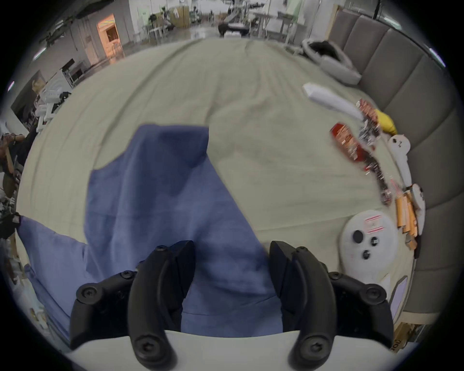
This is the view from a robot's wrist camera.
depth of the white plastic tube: 17.6 cm
